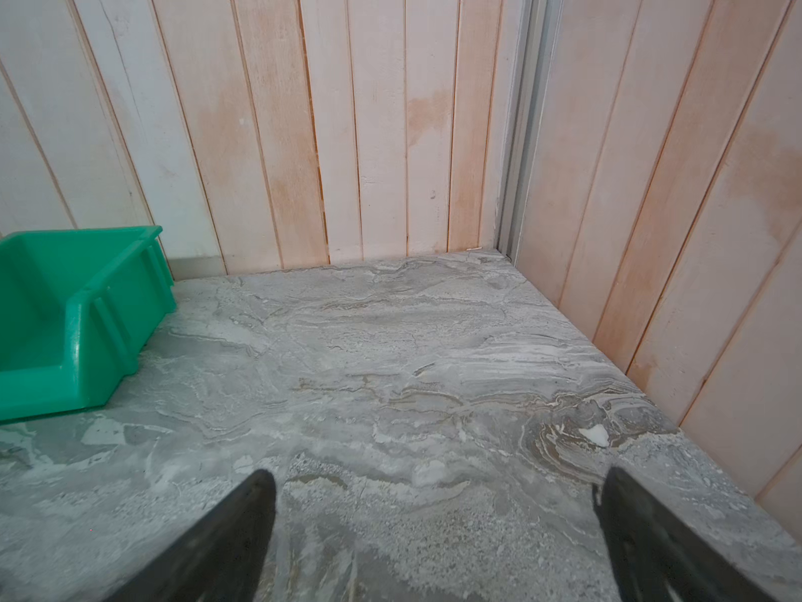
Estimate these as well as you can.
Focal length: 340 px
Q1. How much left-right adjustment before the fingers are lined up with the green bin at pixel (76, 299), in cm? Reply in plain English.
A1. Taken left-right from the claw, the green bin at pixel (76, 299) is located 25.1 centimeters left.

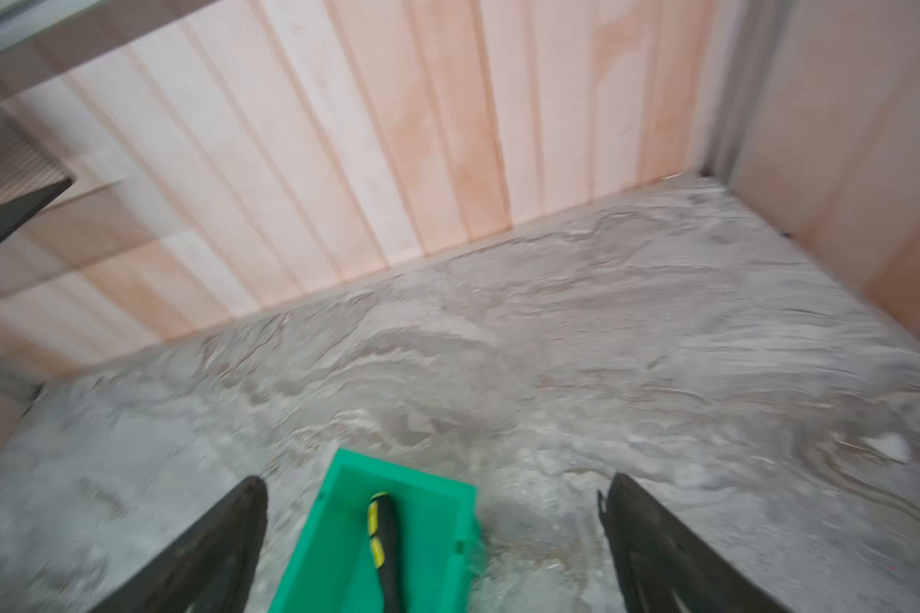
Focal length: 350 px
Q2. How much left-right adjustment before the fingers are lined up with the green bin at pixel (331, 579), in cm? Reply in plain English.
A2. Taken left-right from the claw, the green bin at pixel (331, 579) is located 7.9 centimeters left.

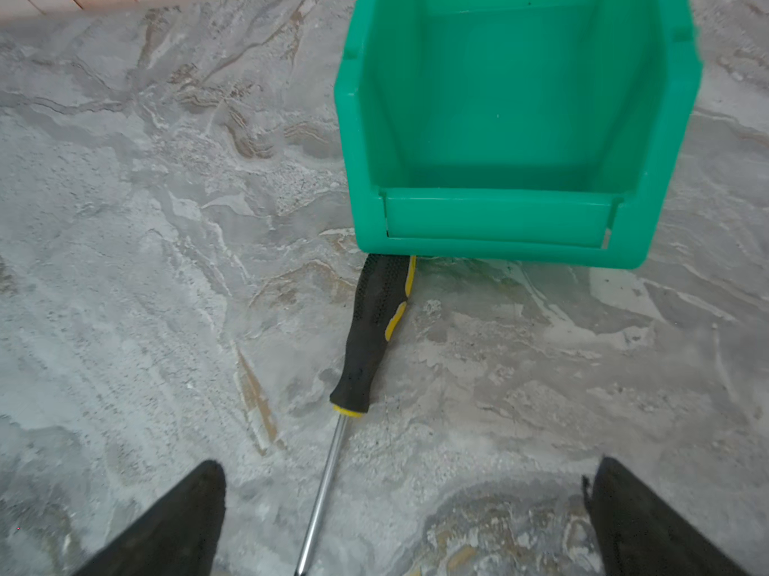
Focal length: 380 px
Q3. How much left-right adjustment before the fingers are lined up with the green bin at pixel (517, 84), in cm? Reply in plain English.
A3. Taken left-right from the claw, the green bin at pixel (517, 84) is located 6.8 centimeters right.

